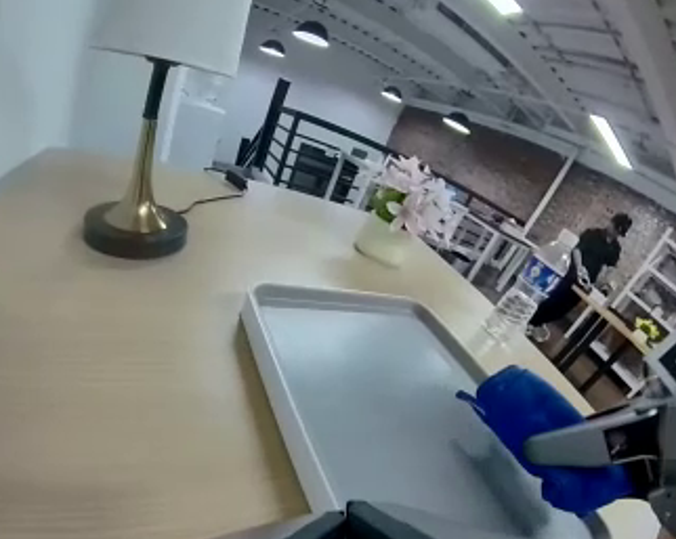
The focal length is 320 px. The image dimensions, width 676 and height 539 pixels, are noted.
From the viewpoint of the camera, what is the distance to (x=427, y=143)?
6926 millimetres

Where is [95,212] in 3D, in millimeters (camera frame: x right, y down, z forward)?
(-296, -84, 346)

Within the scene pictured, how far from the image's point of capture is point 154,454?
0.158 m

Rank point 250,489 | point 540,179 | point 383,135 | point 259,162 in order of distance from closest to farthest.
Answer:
point 250,489 → point 259,162 → point 540,179 → point 383,135

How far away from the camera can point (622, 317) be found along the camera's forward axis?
97.77 inches

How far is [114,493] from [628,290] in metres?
5.527

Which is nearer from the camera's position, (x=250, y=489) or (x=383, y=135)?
(x=250, y=489)

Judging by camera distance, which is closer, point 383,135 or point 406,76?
point 406,76

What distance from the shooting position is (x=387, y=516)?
76mm

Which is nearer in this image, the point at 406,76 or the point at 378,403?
the point at 378,403

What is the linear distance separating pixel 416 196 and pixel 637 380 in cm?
492.8

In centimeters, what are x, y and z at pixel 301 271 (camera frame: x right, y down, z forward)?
(-5.3, 0.2, 46.4)

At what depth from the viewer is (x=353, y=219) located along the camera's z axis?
861mm

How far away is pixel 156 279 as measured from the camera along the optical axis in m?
0.319

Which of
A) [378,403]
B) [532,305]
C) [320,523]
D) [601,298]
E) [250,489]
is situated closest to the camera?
[320,523]

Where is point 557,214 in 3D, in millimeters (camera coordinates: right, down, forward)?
(3690, -1090, 4880)

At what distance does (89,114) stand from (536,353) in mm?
1329

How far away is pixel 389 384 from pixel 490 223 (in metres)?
3.792

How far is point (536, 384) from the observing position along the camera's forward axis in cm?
23.9

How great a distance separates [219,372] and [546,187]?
20.804ft

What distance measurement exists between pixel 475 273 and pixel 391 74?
5177 mm

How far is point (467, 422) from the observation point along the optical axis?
280 millimetres

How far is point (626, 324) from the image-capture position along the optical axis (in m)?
2.274
